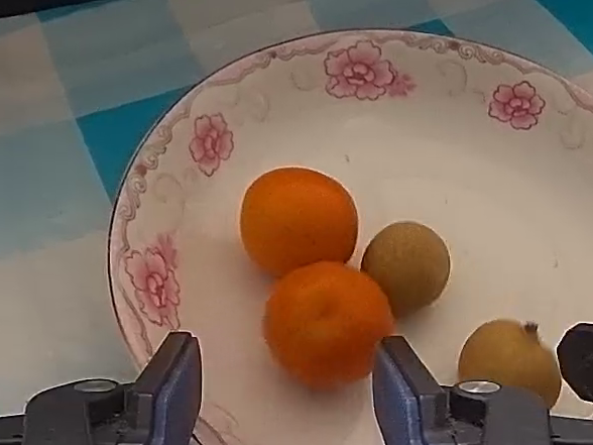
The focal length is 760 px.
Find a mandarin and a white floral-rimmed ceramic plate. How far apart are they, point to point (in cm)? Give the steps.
Mandarin: pixel (295, 214), depth ~ 20.9 cm
White floral-rimmed ceramic plate: pixel (559, 214), depth ~ 24.9 cm
Offset across the image ~ 9.1 cm
Depth offset = 24.9 - 20.9 = 4.0 cm
Straight-line distance = sqrt(offset across the image**2 + depth offset**2) = sqrt(9.1**2 + 4.0**2) = 9.9 cm
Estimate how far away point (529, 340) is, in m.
0.189
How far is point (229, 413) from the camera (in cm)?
18.4
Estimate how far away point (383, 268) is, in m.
0.209
